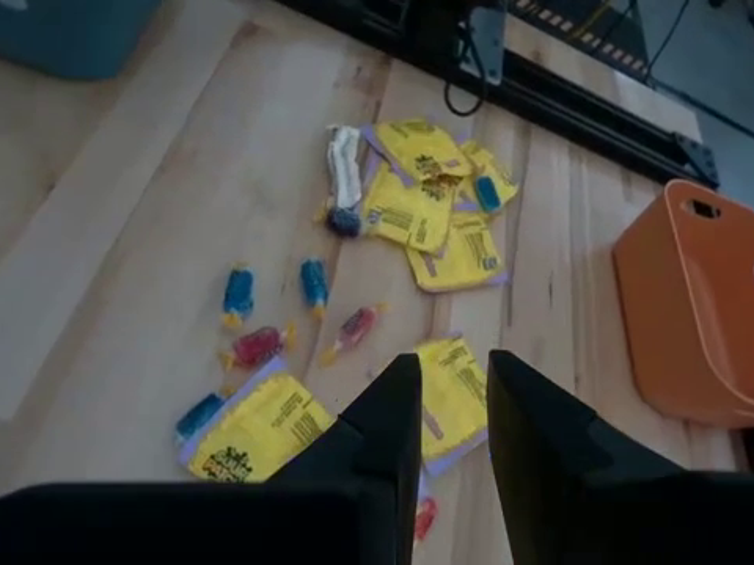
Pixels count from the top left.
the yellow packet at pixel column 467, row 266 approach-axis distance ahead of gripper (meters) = 0.287
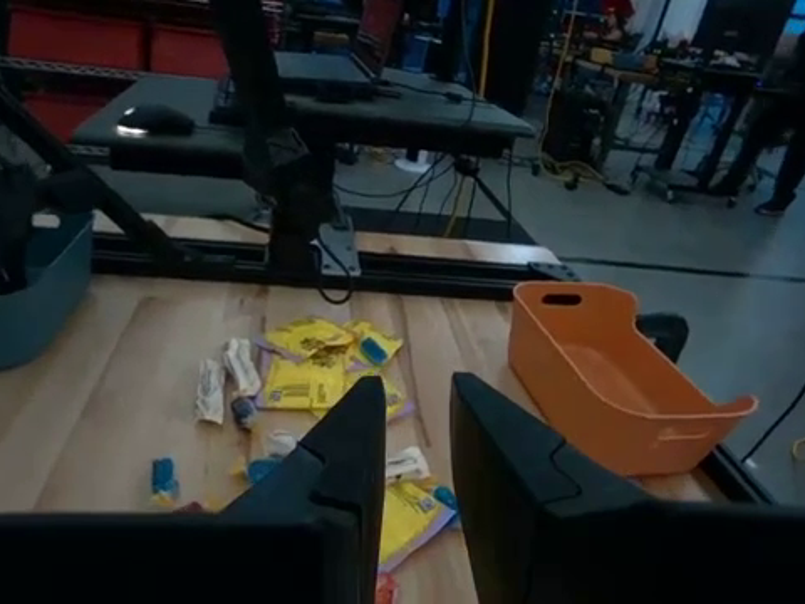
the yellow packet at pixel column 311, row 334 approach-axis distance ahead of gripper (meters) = 0.402
